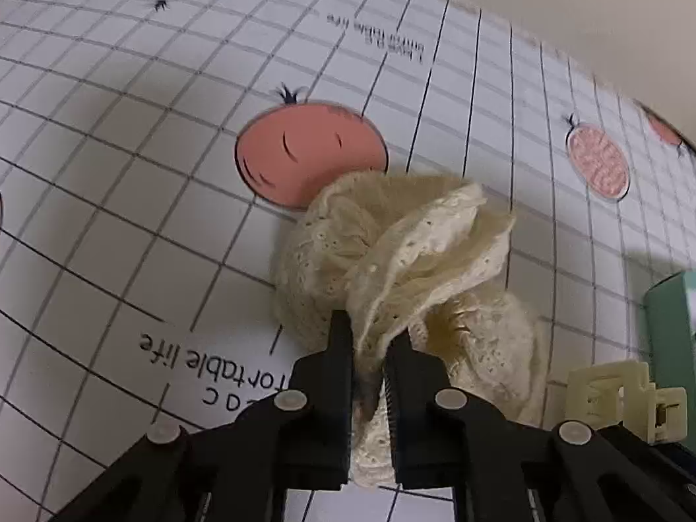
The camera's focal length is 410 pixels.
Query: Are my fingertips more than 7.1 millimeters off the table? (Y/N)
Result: Y
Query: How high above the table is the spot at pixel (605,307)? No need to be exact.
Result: roughly 0 millimeters
